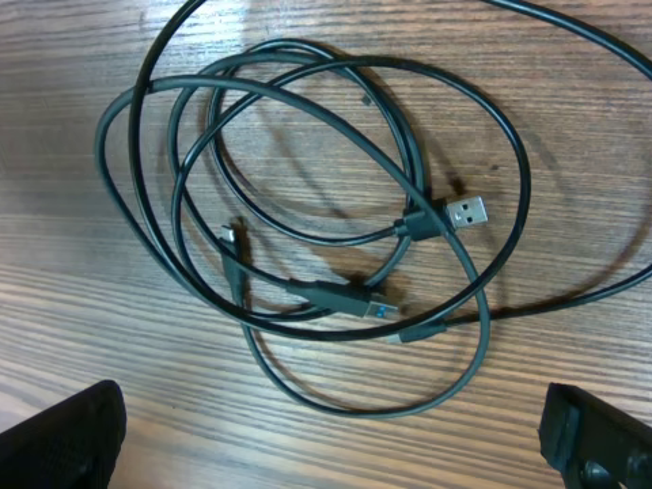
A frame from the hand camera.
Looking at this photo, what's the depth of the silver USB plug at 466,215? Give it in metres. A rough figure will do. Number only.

0.16

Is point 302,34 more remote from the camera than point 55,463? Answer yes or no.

Yes.

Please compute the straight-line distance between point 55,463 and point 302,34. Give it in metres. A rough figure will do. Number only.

0.15

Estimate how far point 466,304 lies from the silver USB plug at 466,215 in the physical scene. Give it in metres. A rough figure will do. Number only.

0.05

